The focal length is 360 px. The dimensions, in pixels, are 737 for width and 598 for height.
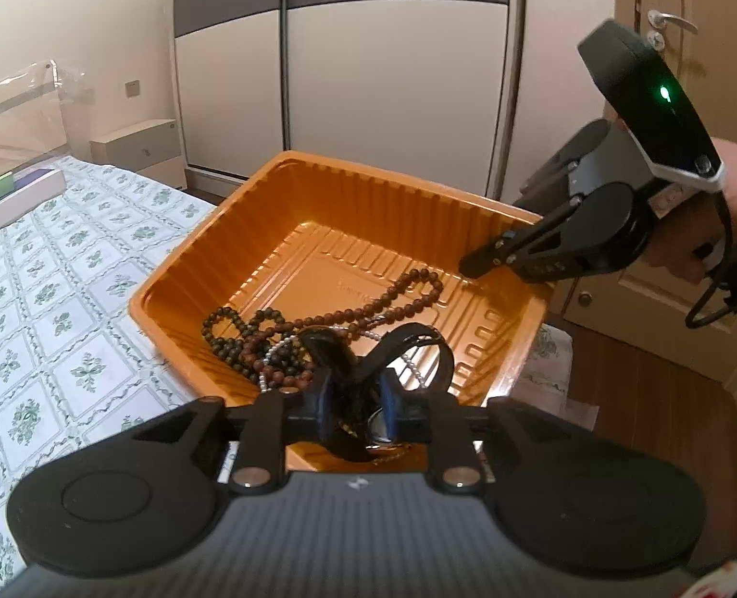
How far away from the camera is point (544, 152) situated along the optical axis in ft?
2.955

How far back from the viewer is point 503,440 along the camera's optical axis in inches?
3.03

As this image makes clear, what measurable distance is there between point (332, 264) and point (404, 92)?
0.976 m

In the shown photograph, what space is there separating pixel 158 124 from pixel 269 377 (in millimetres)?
1752

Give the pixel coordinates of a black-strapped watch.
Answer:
(367,362)

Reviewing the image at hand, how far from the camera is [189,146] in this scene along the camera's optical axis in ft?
5.794

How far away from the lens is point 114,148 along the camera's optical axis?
1.225 metres

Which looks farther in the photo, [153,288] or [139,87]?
[139,87]

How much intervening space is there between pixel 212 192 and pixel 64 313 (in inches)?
66.76

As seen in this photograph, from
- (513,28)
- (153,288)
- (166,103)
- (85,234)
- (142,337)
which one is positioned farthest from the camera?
(166,103)

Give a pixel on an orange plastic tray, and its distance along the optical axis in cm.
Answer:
[319, 195], 32.0 cm

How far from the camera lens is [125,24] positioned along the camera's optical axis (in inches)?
44.19

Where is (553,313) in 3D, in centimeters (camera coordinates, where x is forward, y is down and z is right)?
(112.9, 5.6, 64.4)

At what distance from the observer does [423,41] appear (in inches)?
35.20

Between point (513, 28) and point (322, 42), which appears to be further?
point (322, 42)

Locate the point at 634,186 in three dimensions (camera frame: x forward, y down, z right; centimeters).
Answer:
(12.3, -4.9, 12.1)

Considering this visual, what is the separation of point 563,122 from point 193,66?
68.97 inches

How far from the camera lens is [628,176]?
0.424 ft

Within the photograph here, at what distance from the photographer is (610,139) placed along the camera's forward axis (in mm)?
156
